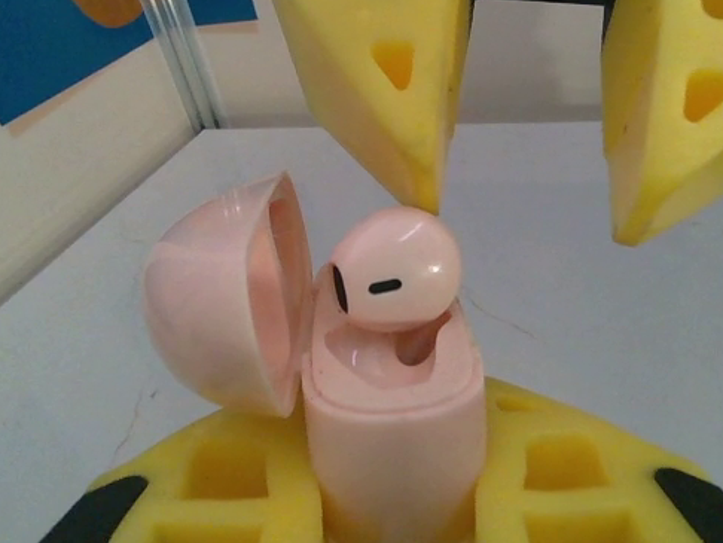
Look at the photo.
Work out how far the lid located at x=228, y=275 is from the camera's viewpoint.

5.8 centimeters

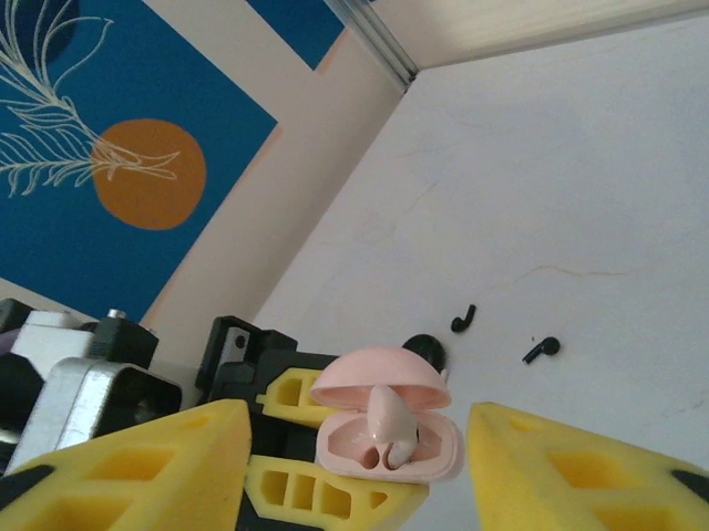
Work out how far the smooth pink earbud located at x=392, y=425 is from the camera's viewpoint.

11.9 centimeters

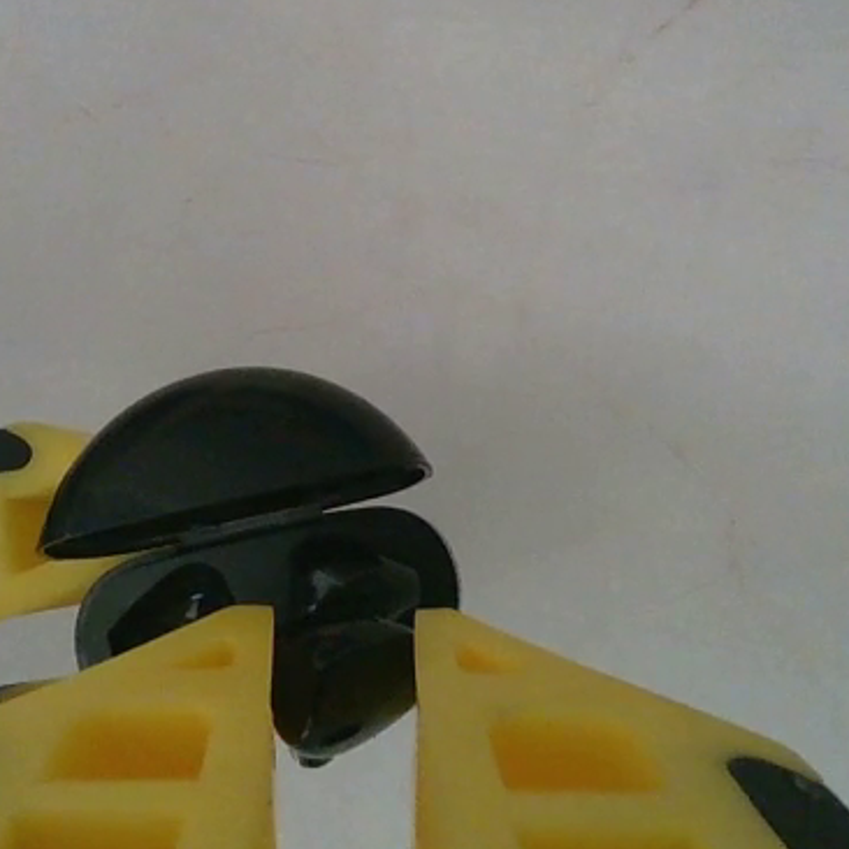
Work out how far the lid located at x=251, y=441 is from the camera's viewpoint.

10.2 centimeters

